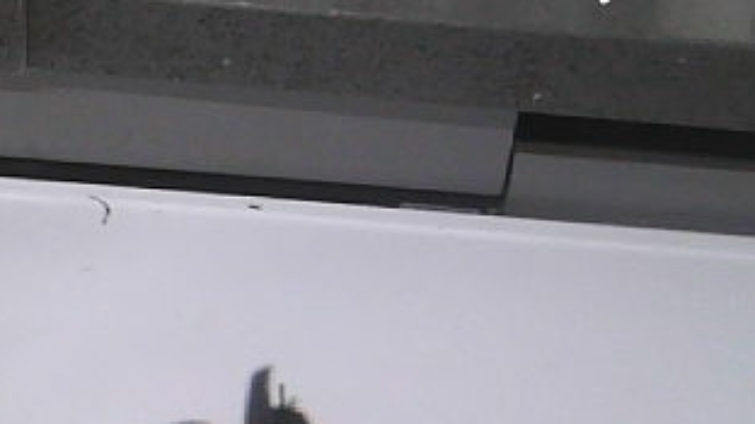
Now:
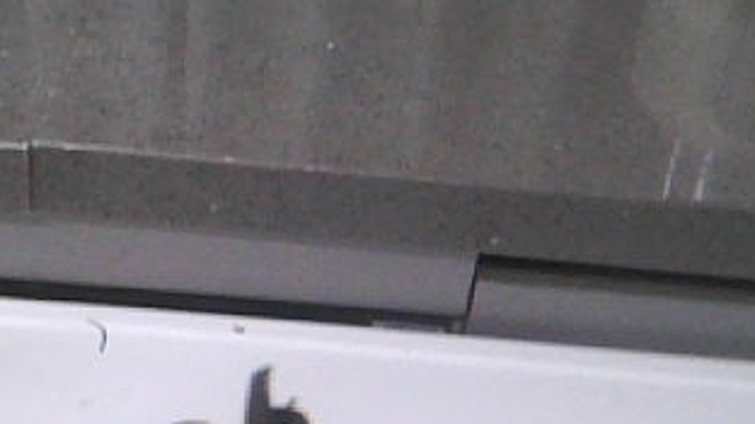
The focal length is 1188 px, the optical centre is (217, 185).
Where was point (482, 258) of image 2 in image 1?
[522, 121]
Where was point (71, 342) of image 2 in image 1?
[71, 215]
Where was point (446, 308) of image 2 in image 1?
[482, 187]
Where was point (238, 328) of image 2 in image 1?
[255, 205]
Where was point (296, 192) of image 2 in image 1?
[318, 44]
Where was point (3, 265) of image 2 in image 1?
out of view
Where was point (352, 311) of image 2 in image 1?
[377, 192]
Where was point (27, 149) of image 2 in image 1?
out of view
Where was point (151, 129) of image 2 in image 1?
out of view
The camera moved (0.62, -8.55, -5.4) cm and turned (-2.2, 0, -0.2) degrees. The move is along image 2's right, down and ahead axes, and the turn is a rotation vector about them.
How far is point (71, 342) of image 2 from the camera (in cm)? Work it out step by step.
In image 1: (71, 215)
Lens distortion: small
With the camera's turn undone = (71, 215) rotated by (2.2, 0, 0.2) degrees = (71, 169)
Disparity in y = 169 - 342 = -173 px
Pixels from centre = 169 - 185 = -16 px
Depth = (focal length * move down - pixels from centre * move ahead) / disparity = (1188 * (-8.55) - (-16) * (-5.4)) / (-173) = (-10157.4 - 86.4) / (-173) = -10243.8 / (-173) = 59.2 cm
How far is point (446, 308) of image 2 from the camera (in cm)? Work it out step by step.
In image 1: (482, 187)
Lens distortion: small
With the camera's turn undone = (482, 187) rotated by (2.2, 0, 0.2) degrees = (482, 142)
Disparity in y = 142 - 308 = -166 px
Pixels from centre = 142 - 185 = -43 px
Depth = (focal length * move down - pixels from centre * move ahead) / disparity = (1188 * (-8.55) - (-43) * (-5.4)) / (-166) = (-10157.4 - 232.2) / (-166) = -10389.6 / (-166) = 62.6 cm
